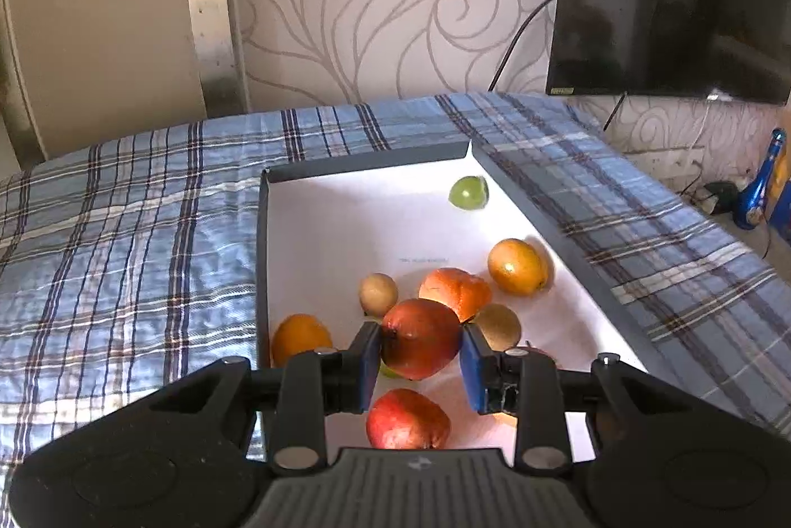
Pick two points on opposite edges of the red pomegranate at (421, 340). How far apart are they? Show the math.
Real size ≈ 2.8 cm
Edge pixels: (421, 298), (421, 379)
Size in the image = 379 - 298 = 81 px
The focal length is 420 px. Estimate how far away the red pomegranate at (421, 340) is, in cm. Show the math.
Distance from the camera = focal length × real size / size in the image = 420 × 2.8 / 81 = 14.5 cm
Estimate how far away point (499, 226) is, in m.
0.307
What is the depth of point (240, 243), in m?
0.293
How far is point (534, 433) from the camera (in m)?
0.066
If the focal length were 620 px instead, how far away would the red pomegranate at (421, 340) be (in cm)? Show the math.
Distance from the camera = focal length × real size / size in the image = 620 × 2.8 / 81 = 21.4 cm
